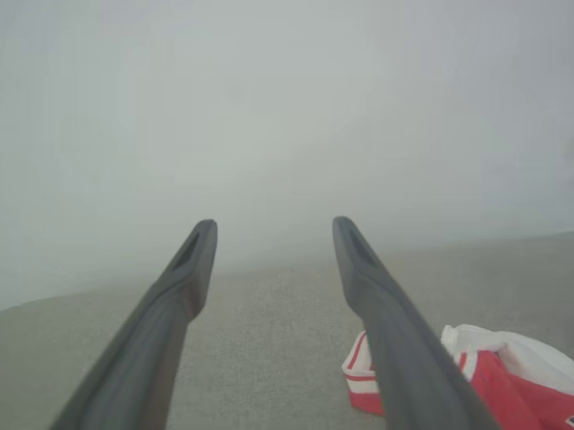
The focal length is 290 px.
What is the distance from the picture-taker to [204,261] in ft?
0.29

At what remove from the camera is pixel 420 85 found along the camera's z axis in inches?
20.79

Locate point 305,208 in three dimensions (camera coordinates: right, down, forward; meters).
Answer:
(0.040, -0.014, 0.606)

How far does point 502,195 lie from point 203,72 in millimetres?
676

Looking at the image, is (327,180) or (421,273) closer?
(421,273)

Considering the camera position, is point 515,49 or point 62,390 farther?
point 515,49

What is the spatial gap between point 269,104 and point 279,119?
32mm

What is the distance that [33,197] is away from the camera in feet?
1.80

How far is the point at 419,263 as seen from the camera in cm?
43.3

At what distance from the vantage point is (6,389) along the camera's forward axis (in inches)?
10.87

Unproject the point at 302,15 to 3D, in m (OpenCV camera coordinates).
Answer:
(0.027, -0.335, 0.469)

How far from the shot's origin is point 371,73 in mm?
513

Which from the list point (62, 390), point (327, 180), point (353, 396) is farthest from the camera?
point (327, 180)

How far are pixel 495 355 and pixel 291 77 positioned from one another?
47.9 cm

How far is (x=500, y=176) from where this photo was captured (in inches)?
24.34

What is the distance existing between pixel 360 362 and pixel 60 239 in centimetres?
63.0

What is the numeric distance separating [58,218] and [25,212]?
65 mm

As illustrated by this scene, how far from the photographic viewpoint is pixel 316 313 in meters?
0.34

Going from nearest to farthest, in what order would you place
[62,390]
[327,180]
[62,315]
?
[62,390]
[62,315]
[327,180]

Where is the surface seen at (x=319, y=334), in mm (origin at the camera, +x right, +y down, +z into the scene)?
(35, 128, 314)

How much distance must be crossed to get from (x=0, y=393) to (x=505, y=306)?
54.3cm

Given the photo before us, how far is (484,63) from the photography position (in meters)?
0.52

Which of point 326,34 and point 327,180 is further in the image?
point 327,180
